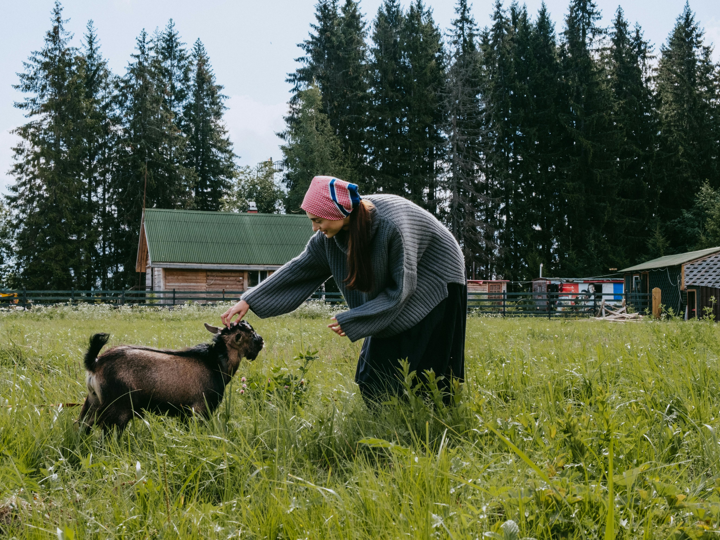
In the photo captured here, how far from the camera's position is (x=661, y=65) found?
155 feet

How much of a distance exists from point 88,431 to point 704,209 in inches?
1796

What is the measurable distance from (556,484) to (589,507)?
6.3 inches

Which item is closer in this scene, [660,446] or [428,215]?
[660,446]

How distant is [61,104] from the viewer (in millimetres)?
39152

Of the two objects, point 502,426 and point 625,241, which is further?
point 625,241

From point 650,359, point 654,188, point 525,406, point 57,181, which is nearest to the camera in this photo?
point 525,406

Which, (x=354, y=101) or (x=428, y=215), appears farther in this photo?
(x=354, y=101)

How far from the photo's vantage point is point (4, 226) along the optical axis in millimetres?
44906

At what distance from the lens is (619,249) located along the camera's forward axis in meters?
41.8

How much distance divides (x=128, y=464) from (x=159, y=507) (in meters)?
0.61

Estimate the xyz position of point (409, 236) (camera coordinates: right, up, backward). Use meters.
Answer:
(0.29, 0.20, -3.57)

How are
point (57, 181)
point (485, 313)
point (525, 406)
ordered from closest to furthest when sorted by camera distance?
point (525, 406)
point (485, 313)
point (57, 181)

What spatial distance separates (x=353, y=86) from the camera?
150 feet

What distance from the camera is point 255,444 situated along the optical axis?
305 centimetres

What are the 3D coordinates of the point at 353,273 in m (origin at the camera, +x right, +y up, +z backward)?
(-0.04, -0.02, -3.60)

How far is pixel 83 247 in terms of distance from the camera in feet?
127

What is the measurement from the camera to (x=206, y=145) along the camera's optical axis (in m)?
47.3

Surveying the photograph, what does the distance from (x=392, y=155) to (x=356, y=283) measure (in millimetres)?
42411

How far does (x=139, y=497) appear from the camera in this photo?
233cm

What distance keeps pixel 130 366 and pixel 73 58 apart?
4369cm

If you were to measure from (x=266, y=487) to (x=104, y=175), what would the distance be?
145ft

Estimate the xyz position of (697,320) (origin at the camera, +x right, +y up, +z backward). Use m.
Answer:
(6.89, -1.04, -12.19)
